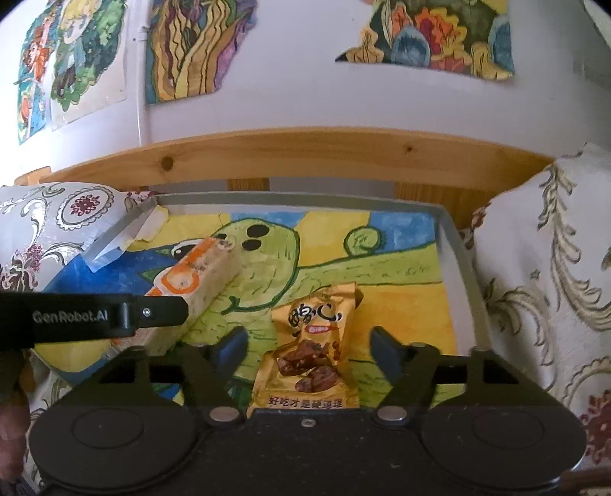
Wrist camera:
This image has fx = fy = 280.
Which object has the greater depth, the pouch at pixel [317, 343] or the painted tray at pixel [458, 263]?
painted tray
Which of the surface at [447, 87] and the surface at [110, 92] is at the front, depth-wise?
surface at [447, 87]
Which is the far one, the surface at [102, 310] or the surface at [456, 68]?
surface at [456, 68]
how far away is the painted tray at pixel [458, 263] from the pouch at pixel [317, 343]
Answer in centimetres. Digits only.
12.5
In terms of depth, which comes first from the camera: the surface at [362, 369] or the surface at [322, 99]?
surface at [362, 369]
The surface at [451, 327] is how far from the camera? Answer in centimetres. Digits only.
17.5
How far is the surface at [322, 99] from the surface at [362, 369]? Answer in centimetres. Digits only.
30.4
